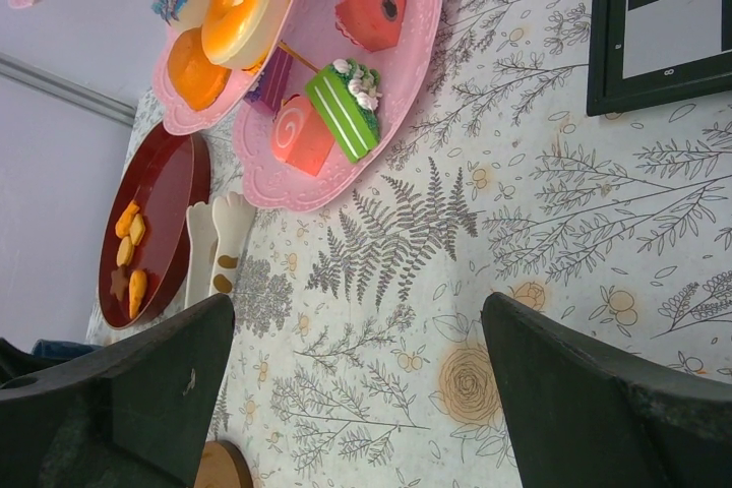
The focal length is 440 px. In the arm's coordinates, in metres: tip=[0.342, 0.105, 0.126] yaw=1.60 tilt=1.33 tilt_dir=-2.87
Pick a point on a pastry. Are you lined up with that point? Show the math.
Pastry: pixel (303, 139)
Going straight down, the gripper lands at: (518, 340)
Error right in the picture ≈ -0.142 m
Error up in the picture ≈ 0.172 m
Picture right, in the arm's axes = (cos(yaw), sin(yaw)) = (cos(1.60), sin(1.60)) = (-0.029, 1.000)
Picture up, in the arm's axes = (-sin(yaw), cos(yaw)) = (-1.000, -0.029)
Move = error right × picture right + error up × picture up = -0.142 × (-0.029, 1.000) + 0.172 × (-1.000, -0.029) = (-0.168, -0.147) m
New position = tip + move = (0.342, 0.105) + (-0.168, -0.147) = (0.174, -0.042) m
Length of the move = √((-0.168)² + (-0.147)²) = 0.223 m
Lined up (within 0.02 m)? 0.223 ≥ 0.02, so no
